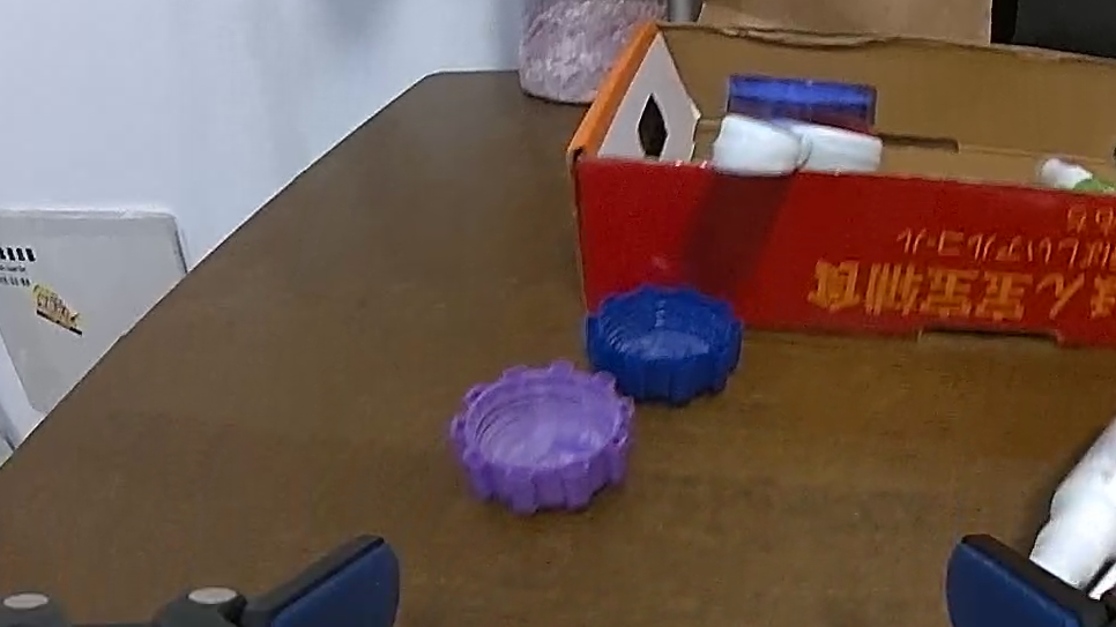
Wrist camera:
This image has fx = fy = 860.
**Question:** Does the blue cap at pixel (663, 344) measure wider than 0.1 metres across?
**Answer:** No.

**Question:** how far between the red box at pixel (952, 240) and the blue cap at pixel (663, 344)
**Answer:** 0.111 metres.

